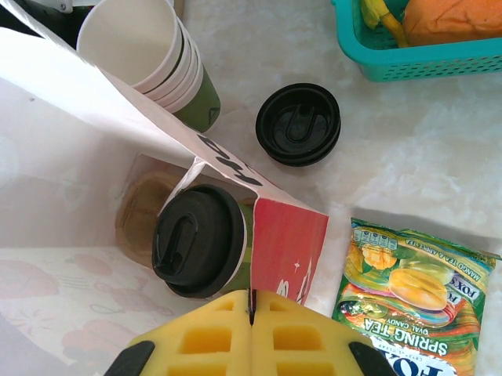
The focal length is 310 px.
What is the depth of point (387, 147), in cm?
33.6
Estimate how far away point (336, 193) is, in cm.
34.1
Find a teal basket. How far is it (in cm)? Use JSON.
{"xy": [409, 63], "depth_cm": 24.4}
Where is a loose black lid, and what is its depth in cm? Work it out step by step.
Position in the image: (297, 123)
Endpoints: (256, 124), (340, 124)
Size in pixels = 340 - 256 = 84 px
Real size ≈ 9.0 cm
Distance from the camera = focal length × real size / size in pixels = 310 × 9.0 / 84 = 33.2 cm
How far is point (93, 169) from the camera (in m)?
0.278
